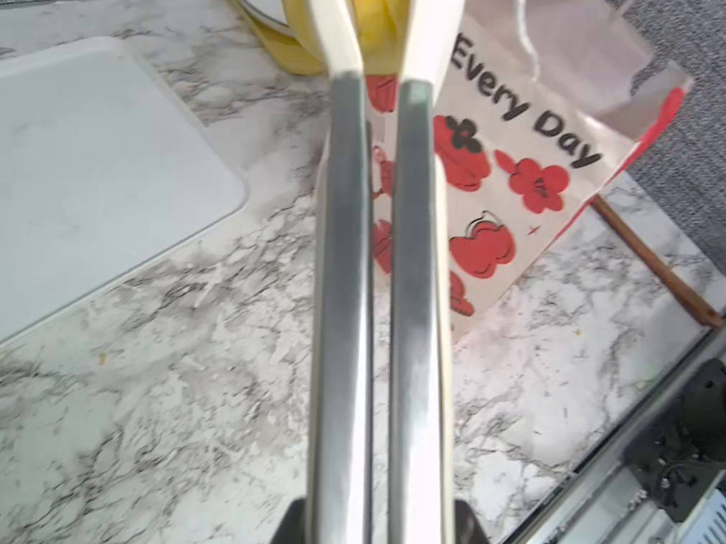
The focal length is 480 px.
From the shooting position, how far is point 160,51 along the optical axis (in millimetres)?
549

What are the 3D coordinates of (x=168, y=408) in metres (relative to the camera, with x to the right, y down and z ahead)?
(-0.149, 0.098, 0.379)

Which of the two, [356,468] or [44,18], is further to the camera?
[44,18]

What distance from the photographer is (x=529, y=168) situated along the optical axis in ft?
0.99

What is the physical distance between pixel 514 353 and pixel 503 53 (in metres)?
0.30

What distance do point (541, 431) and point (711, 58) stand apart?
53.9 centimetres

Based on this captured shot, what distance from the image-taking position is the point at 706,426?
1.524ft

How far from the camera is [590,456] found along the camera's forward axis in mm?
466

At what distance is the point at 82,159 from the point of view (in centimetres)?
45.6

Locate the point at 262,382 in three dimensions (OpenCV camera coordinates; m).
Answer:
(-0.083, 0.086, 0.408)

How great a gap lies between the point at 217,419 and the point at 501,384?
26.5cm

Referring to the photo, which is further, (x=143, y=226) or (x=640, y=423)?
(x=640, y=423)

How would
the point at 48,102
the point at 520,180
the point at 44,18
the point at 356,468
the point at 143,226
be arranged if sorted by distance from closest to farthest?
the point at 356,468 < the point at 520,180 < the point at 143,226 < the point at 48,102 < the point at 44,18

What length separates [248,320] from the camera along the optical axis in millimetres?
429

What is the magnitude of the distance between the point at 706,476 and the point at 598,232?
27.7cm

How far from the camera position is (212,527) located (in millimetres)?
351

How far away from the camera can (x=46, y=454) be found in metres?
0.34
